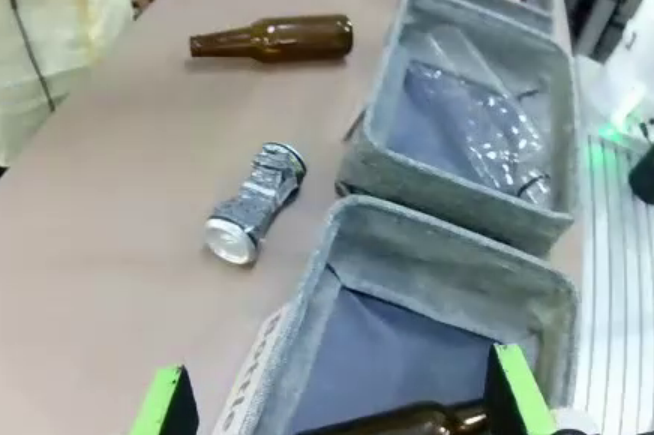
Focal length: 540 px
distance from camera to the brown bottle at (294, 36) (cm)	59.7
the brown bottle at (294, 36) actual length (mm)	189
